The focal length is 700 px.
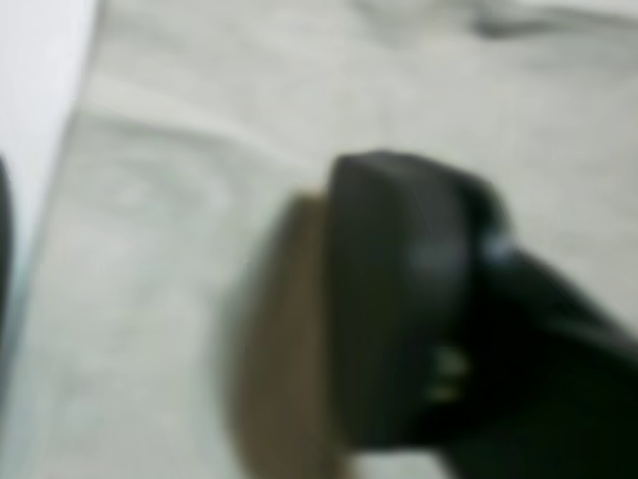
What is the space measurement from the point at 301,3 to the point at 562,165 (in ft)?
0.193

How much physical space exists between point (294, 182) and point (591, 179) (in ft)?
0.196

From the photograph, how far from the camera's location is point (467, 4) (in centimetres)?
13.9

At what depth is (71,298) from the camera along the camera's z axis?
0.111 meters

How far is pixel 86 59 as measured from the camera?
11.2cm

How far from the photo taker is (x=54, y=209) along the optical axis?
0.362ft

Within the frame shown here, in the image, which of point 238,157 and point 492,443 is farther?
point 238,157

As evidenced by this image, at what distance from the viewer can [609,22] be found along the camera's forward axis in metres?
0.149

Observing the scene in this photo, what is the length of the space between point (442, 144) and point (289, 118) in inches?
1.17

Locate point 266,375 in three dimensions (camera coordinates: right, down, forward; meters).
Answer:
(-0.010, 0.023, 0.120)

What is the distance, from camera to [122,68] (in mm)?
114

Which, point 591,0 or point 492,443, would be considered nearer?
point 492,443

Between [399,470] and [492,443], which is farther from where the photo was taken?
[399,470]

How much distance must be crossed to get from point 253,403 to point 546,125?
77 millimetres

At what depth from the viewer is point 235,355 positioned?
119mm

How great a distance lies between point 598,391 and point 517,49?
0.287 ft

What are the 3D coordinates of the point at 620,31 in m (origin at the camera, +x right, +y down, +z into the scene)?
(0.057, -0.040, 0.150)

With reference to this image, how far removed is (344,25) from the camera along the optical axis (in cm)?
13.1

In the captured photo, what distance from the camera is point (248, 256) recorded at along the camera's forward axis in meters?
0.121

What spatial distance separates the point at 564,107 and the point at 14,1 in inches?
4.08

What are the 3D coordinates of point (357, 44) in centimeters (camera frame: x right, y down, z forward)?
(0.6, -3.6, 13.2)
